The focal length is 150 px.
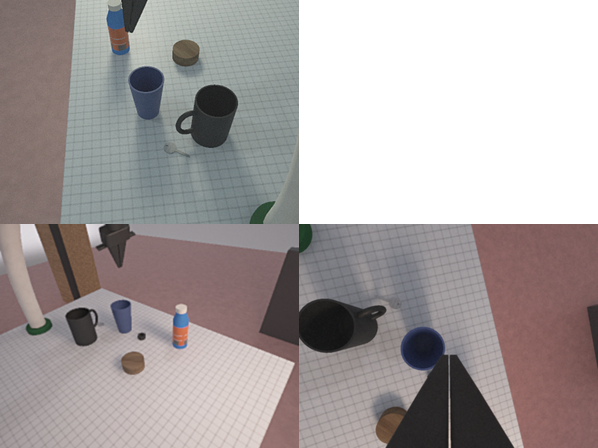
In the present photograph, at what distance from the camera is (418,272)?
32.7 centimetres

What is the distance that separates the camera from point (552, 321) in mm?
1417

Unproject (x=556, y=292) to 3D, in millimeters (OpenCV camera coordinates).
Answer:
(1007, -407, 1408)

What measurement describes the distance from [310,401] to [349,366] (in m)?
0.102

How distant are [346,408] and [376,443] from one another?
4.03 inches

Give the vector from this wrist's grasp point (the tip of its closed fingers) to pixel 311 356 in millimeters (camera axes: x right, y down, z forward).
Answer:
(-275, 22, 178)

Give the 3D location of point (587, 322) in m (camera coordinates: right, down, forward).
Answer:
(1.361, -0.135, 1.481)

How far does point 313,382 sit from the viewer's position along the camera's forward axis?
0.305 meters

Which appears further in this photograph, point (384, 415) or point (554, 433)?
point (554, 433)

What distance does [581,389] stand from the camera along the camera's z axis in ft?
4.954

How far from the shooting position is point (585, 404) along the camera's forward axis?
152.7cm

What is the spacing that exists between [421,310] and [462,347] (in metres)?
0.126

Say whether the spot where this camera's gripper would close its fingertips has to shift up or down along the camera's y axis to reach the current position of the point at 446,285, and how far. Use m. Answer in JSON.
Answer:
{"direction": "up", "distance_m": 0.133}

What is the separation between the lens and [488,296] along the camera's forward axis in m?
1.303

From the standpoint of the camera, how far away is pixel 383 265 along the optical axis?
31.5cm

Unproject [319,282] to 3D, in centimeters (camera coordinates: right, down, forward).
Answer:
(-25.4, -10.5, 29.8)

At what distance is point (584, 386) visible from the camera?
1.516m

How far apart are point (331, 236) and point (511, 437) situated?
0.608 metres

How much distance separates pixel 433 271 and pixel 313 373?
0.324 m

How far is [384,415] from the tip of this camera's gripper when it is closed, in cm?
26.4

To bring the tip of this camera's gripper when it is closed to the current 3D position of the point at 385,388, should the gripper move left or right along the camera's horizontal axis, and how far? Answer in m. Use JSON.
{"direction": "left", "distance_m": 0.138}

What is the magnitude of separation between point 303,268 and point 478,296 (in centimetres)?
35.8

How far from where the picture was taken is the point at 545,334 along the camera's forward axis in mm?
1413

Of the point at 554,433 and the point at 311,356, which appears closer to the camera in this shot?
the point at 311,356
